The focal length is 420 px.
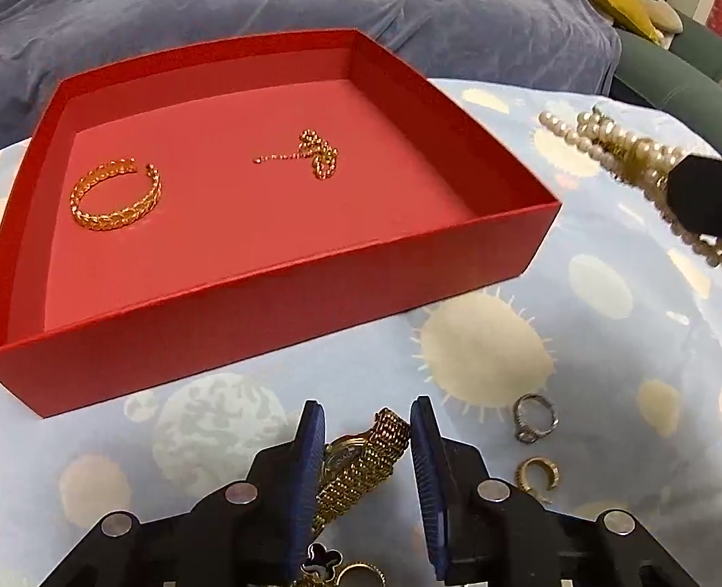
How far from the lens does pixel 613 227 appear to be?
0.253 metres

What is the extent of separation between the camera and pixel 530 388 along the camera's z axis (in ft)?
0.555

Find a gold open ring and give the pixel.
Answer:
[363,583]

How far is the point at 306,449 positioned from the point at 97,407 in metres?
0.101

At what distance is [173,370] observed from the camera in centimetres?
14.3

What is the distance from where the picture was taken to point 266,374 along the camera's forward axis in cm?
15.8

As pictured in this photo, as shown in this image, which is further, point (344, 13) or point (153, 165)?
point (344, 13)

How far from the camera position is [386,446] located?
0.123 meters

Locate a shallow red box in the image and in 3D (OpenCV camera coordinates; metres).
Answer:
[261, 323], at (-0.035, 0.011, 0.146)

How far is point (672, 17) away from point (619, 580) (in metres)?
2.004

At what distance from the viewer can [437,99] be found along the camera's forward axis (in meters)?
0.230

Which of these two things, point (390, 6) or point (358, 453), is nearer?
point (358, 453)

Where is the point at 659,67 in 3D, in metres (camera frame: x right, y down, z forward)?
(0.833, -0.652, 0.824)

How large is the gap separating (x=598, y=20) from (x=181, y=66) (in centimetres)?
123.9

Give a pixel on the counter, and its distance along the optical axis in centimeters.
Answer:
[673, 397], 17.3 centimeters

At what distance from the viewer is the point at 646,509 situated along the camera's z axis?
0.134 metres

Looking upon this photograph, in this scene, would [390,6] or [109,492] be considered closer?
[109,492]

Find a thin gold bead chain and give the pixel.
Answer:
(312, 154)

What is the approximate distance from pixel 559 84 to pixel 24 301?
110.9cm

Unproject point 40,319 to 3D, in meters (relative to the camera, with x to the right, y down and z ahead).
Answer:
(-0.148, 0.010, 0.151)

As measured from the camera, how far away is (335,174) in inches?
9.54

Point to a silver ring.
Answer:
(536,417)

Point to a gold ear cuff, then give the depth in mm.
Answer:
(539, 475), 144 mm
